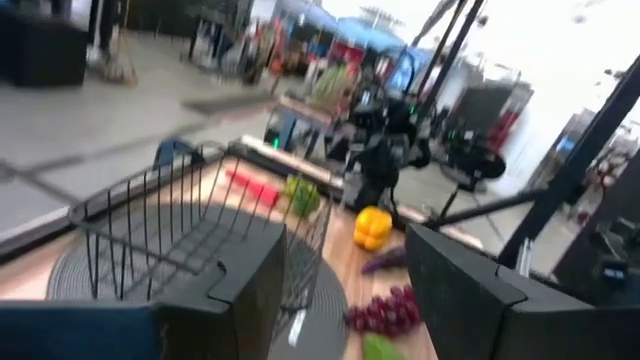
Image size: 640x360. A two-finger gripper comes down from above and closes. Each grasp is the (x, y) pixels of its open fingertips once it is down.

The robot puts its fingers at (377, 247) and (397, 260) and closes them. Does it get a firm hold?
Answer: No

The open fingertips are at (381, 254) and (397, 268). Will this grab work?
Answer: Yes

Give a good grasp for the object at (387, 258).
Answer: [[370, 256], [393, 269]]

